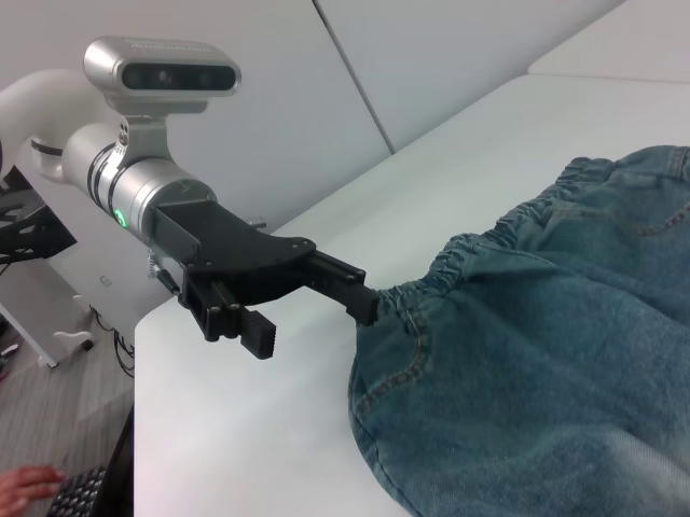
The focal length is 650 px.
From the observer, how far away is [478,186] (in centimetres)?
64.0

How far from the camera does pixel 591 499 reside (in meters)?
0.291

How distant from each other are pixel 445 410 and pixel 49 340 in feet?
9.134

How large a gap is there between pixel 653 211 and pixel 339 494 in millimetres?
282

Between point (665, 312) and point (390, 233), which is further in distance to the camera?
point (390, 233)

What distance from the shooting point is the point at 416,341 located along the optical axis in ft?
1.450

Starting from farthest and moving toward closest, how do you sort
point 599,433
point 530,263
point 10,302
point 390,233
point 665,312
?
1. point 10,302
2. point 390,233
3. point 530,263
4. point 665,312
5. point 599,433

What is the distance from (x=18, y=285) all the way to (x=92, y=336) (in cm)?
36.5

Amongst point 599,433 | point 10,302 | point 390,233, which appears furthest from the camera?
point 10,302

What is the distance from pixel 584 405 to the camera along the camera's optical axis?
34.5 cm

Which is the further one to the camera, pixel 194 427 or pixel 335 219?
pixel 335 219

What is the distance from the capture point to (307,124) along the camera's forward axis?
0.793 meters

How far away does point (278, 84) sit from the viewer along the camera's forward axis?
0.762 metres

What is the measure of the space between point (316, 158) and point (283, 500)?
19.48 inches

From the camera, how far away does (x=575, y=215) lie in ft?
1.525

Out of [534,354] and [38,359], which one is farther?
[38,359]

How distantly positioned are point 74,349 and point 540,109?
2623 mm

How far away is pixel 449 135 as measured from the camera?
80.6 cm

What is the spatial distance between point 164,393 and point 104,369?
6.813 ft

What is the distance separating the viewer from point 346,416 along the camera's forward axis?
441 millimetres

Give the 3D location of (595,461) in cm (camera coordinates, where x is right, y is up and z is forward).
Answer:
(11.3, -9.4, 30.6)

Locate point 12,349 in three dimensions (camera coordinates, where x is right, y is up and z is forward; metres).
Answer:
(-1.685, -0.443, 3.273)

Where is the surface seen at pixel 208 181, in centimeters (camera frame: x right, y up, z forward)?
(-17.1, 9.4, 77.9)
